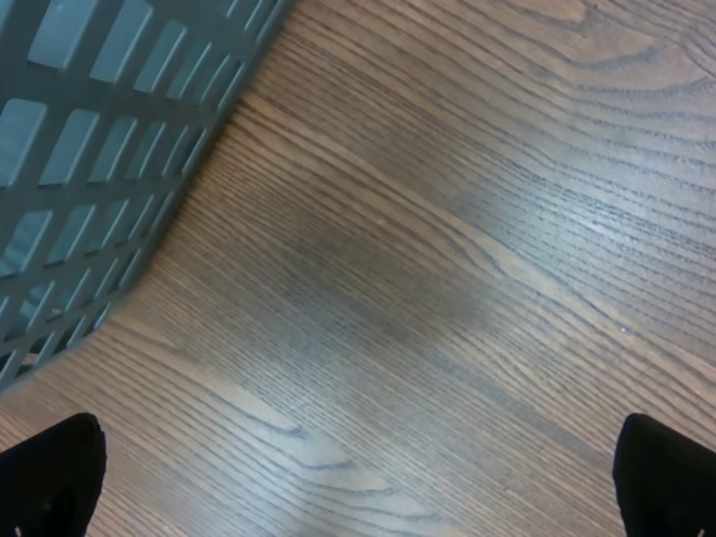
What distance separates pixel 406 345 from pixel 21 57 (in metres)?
0.224

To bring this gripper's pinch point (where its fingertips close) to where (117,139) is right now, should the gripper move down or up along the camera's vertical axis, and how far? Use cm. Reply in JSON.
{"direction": "up", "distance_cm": 8.8}

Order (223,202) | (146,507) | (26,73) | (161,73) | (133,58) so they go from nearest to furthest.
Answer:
(26,73), (133,58), (161,73), (223,202), (146,507)

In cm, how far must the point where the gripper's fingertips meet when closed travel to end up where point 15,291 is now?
16.4

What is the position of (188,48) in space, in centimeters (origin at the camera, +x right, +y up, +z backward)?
(-7.0, 9.0, -19.8)

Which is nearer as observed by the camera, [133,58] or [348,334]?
[133,58]

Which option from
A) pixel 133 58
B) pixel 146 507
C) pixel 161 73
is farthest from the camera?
pixel 146 507

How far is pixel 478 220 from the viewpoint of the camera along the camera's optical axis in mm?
270

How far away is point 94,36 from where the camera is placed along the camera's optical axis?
146mm

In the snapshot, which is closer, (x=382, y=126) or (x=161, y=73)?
(x=161, y=73)

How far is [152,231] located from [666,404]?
308 mm

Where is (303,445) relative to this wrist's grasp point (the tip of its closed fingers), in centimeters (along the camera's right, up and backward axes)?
(-3.3, -7.9, -21.4)

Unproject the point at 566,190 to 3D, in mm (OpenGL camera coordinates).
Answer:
(111, 42, -260)

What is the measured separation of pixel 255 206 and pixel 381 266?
83mm

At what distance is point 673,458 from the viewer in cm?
7.5

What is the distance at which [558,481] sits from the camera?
0.939 ft

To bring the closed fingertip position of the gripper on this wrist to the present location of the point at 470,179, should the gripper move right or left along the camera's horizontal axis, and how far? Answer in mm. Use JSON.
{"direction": "right", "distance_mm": 64}

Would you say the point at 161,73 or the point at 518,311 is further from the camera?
the point at 518,311

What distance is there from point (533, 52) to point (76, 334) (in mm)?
295

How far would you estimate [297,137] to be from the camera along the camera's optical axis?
0.278 m

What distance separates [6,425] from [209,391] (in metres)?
0.166

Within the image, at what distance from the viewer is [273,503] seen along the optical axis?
1.049 feet

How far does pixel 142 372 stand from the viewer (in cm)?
32.0

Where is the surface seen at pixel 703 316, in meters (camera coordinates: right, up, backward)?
(0.185, -0.026, -0.259)

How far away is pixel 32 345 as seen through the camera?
0.226 metres

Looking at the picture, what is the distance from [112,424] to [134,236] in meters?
0.149

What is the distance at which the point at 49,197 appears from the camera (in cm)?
17.4
